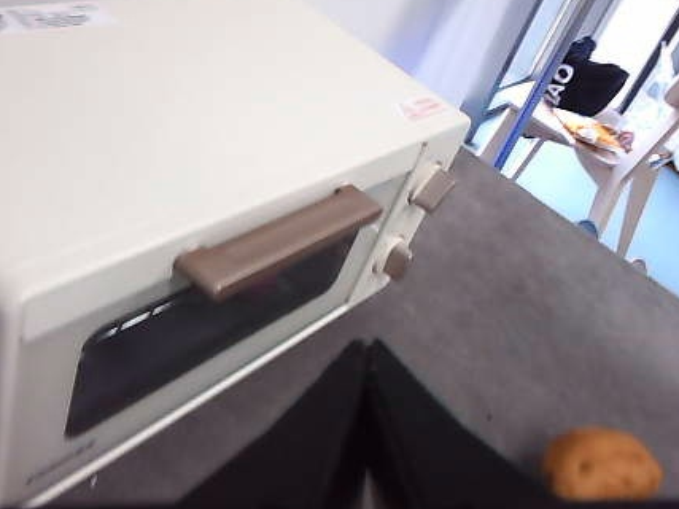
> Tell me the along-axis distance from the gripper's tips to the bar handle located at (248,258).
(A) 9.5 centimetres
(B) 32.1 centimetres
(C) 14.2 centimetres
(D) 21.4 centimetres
D
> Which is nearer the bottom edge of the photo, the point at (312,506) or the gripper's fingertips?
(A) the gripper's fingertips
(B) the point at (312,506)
B
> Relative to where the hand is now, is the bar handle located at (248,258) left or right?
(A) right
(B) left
B
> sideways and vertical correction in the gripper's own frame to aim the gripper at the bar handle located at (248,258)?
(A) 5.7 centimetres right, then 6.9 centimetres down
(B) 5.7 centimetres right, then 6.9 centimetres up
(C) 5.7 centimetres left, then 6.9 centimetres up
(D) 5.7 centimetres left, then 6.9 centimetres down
D
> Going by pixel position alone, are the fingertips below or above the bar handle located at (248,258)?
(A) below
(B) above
A
